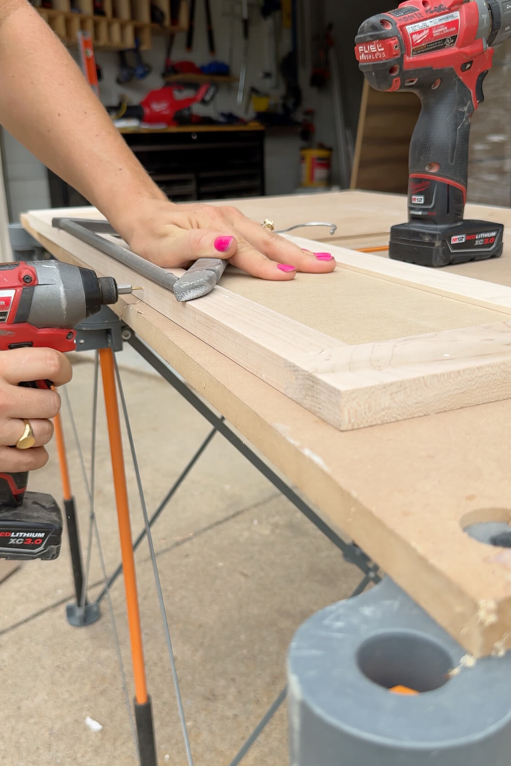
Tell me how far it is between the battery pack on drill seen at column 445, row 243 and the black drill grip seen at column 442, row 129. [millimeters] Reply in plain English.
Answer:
Approximately 106 millimetres.
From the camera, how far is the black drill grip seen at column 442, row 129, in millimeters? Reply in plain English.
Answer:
About 886 millimetres.
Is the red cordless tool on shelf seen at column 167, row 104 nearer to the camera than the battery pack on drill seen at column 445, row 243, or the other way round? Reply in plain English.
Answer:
It's the battery pack on drill.
